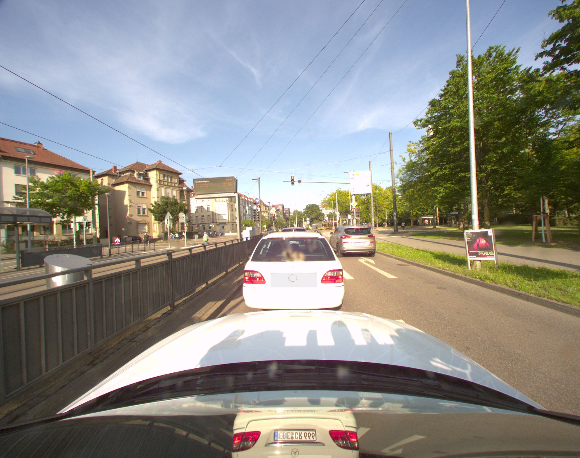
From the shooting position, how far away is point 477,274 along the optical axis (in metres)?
5.82

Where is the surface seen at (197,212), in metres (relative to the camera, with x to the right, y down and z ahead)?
(-35.14, -5.55, 78.78)

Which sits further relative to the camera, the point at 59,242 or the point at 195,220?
the point at 195,220

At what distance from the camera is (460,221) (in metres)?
28.9

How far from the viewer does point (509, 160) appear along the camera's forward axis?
43.4 ft

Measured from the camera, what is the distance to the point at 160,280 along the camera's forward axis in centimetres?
340

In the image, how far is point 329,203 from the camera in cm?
7088

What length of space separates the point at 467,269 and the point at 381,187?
48.8m

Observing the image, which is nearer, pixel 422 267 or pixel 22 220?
pixel 422 267

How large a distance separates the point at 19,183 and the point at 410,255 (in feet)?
164

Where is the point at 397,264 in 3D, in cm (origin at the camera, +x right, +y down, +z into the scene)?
(413, 147, 867)

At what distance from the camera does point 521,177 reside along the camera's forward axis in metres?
12.8

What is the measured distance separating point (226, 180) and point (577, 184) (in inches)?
602

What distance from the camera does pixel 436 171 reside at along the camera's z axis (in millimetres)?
15088

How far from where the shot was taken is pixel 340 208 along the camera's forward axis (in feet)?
223

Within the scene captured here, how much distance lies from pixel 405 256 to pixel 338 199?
59535mm

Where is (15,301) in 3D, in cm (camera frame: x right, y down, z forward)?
(-720, 187, 561)

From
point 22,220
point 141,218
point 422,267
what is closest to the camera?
point 422,267

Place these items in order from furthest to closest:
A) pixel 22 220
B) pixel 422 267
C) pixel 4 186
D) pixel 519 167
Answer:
pixel 4 186 > pixel 519 167 > pixel 22 220 > pixel 422 267

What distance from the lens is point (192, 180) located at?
27.9 feet

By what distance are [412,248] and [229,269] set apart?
966 centimetres

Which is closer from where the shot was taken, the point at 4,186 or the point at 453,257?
the point at 453,257

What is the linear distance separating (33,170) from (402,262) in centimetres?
5296
